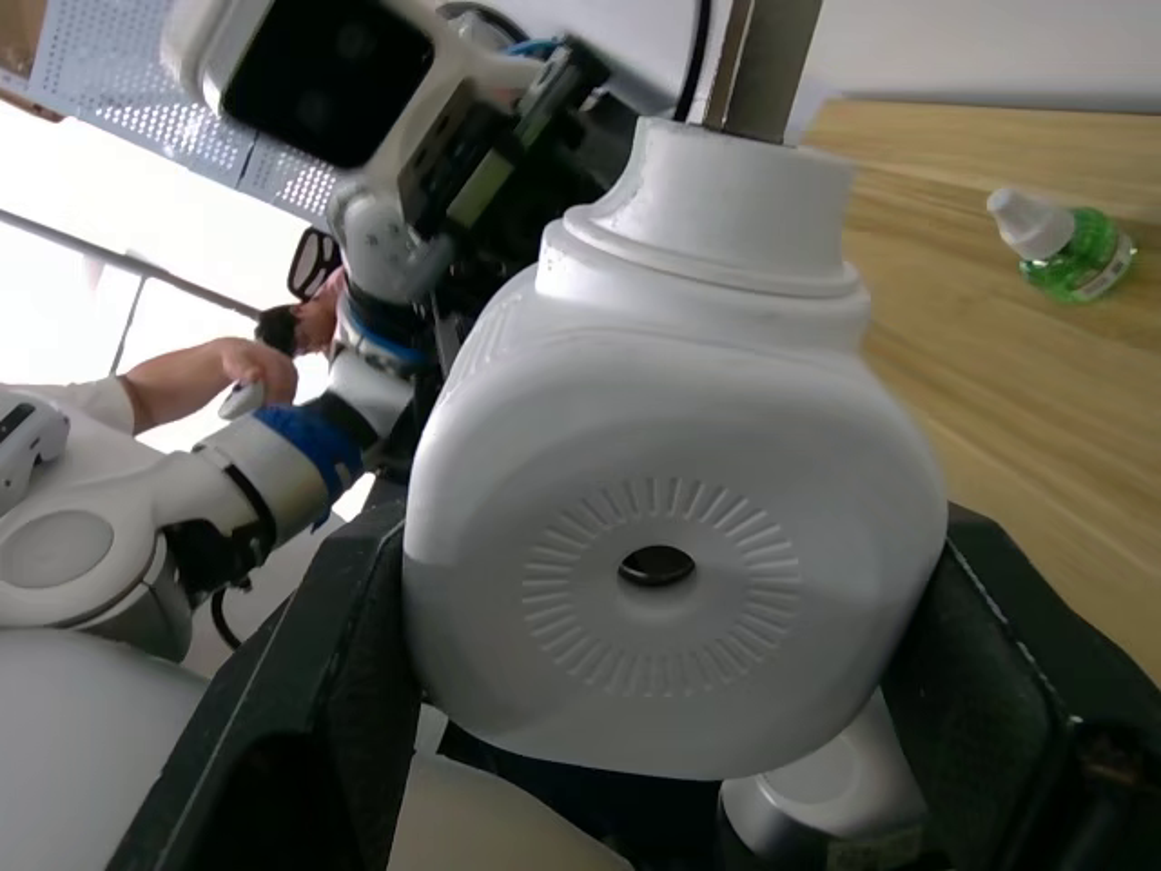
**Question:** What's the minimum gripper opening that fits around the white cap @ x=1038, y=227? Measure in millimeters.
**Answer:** 36mm

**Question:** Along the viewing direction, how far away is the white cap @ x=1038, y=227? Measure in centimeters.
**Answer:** 33.2cm

